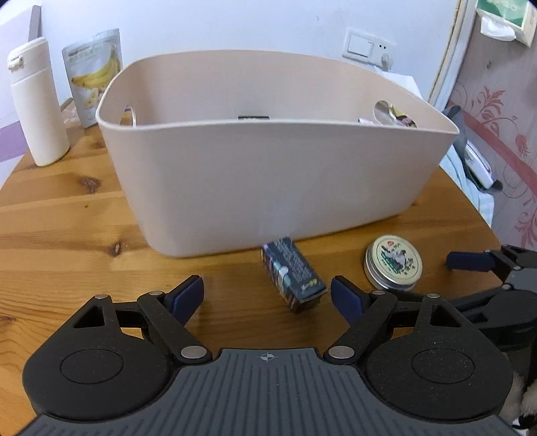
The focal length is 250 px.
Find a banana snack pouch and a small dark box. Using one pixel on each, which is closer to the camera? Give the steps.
Banana snack pouch: at (96, 74), depth ≈ 28.0 cm
Small dark box: at (292, 275), depth ≈ 16.4 cm
Depths: 16.4 < 28.0
Closer to the camera: small dark box
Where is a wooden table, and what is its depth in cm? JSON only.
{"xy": [67, 235], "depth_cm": 18.2}
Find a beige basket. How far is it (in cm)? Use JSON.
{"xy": [269, 181], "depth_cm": 13.3}
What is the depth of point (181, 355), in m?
0.059
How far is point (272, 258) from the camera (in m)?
0.172
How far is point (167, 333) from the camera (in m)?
0.068
